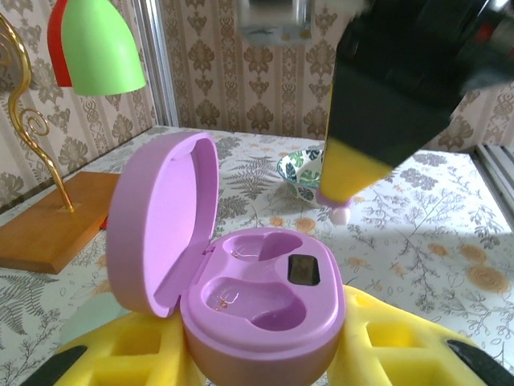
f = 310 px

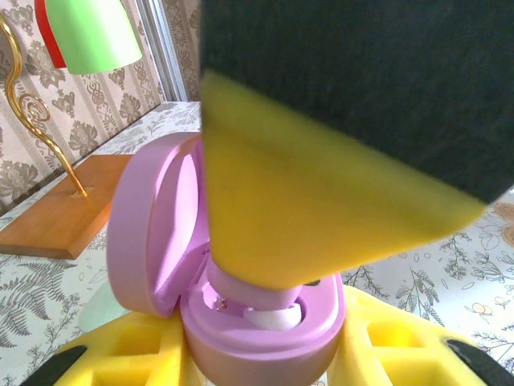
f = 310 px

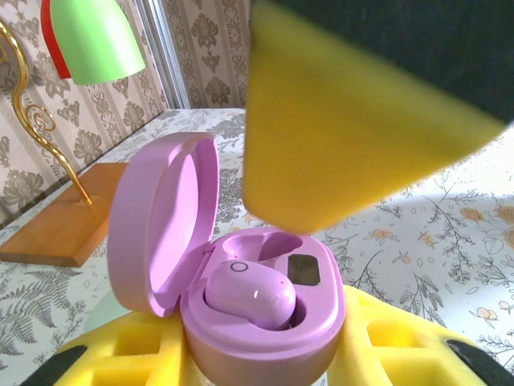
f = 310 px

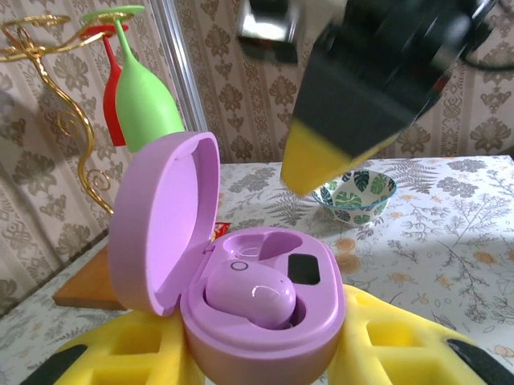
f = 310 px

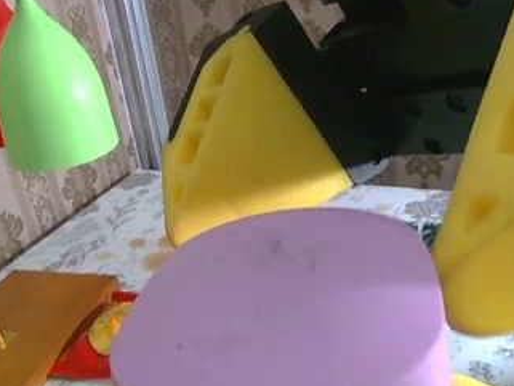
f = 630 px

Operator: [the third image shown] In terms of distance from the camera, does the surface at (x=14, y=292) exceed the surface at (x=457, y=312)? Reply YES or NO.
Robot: YES
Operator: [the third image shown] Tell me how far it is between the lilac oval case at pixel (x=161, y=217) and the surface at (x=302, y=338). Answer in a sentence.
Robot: The real-world distance between the lilac oval case at pixel (x=161, y=217) and the surface at (x=302, y=338) is approximately 1.7 in.
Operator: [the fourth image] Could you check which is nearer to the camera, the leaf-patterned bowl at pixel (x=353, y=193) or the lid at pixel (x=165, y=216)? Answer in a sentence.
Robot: Of the two, the leaf-patterned bowl at pixel (x=353, y=193) and the lid at pixel (x=165, y=216), the one nearest the camera is the lid.
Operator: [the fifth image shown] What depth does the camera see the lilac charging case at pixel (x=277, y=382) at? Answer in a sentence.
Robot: The distance between the lens and the lilac charging case at pixel (x=277, y=382) is 2.4 in.
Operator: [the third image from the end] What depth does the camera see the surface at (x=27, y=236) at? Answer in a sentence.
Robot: The surface at (x=27, y=236) sits 15.7 in from the camera.
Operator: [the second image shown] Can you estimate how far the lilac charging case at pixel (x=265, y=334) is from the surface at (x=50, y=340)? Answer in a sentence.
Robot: The distance of the surface at (x=50, y=340) from the lilac charging case at pixel (x=265, y=334) is about 12.2 in.
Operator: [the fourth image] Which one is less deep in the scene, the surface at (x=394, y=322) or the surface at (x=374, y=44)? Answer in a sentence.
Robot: Out of the surface at (x=394, y=322) and the surface at (x=374, y=44), closest to the camera is the surface at (x=394, y=322).
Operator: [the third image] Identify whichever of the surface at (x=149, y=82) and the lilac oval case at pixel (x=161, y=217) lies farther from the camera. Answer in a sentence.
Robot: In terms of distance to the camera, between the surface at (x=149, y=82) and the lilac oval case at pixel (x=161, y=217) the larger belongs to the surface at (x=149, y=82).
